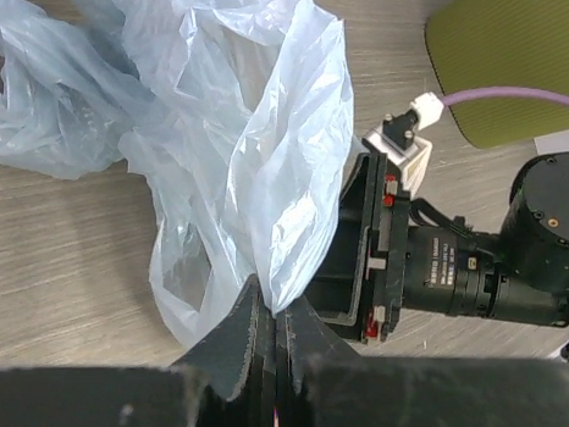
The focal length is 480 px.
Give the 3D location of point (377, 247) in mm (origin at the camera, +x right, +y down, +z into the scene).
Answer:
(54, 19, 277)

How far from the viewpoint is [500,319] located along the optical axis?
297 mm

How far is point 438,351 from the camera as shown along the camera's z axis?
532 millimetres

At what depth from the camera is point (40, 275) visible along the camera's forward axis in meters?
0.325

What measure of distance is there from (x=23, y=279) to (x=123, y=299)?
6.9 cm

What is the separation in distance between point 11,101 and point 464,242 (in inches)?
11.41

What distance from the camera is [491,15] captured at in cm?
54.4

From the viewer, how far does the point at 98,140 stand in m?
0.318

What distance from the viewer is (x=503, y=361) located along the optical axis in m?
0.034

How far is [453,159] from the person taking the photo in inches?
24.06

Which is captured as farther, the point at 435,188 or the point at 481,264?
the point at 435,188

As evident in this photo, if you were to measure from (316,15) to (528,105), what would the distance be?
47.4 cm

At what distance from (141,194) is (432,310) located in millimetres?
232

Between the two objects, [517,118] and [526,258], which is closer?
[526,258]

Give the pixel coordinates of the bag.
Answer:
(241,116)

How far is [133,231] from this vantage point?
14.44 inches

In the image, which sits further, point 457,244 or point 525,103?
point 525,103

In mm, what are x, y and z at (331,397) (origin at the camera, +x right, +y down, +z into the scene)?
(3, 13, 33)
